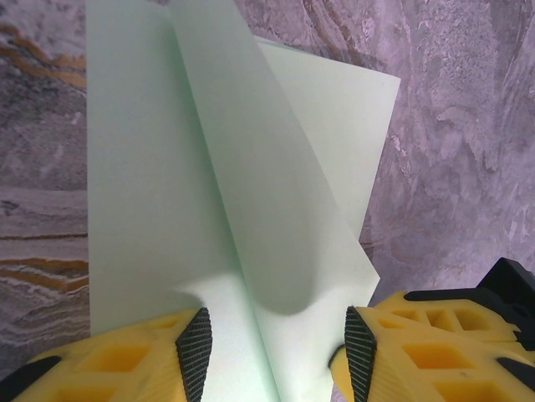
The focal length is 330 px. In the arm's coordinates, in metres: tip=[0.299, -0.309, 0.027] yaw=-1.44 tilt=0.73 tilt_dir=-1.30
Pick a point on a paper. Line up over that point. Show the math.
Paper: pixel (150, 167)
Spot straight below the gripper: (246, 302)
Gap right in the picture ≈ -0.025 m
Gap up in the picture ≈ 0.048 m
Picture right, in the arm's axes = (cos(yaw), sin(yaw)) = (cos(-1.44), sin(-1.44)) = (0.130, -0.991)
Picture up, in the arm's axes = (-sin(yaw), cos(yaw)) = (0.991, 0.130)
Move = gap right * picture right + gap up * picture up = -0.025 * (0.130, -0.991) + 0.048 * (0.991, 0.130) = (0.044, 0.031) m
New position = tip + move = (0.299, -0.309) + (0.044, 0.031) = (0.343, -0.278) m
Length of the move = sqrt(0.044^2 + 0.031^2) = 0.054 m
Lined up before the move (within 0.02 m)? 0.054 >= 0.02, so no
